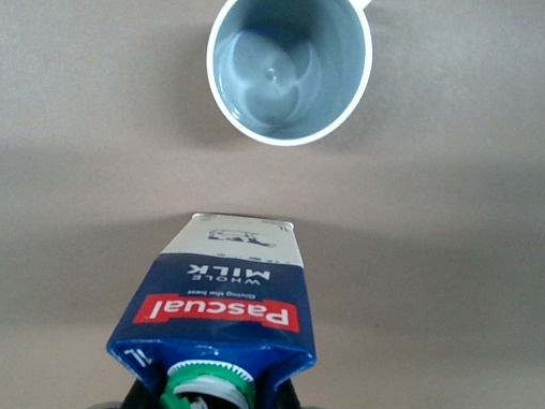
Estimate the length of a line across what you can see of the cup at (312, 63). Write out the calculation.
Actual size: about 8.1 cm
Edge pixels: (206, 63), (371, 63)
Size in the image = 371 - 206 = 165 px
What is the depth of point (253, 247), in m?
0.23
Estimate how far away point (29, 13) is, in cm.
27.8
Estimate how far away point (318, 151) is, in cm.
31.0
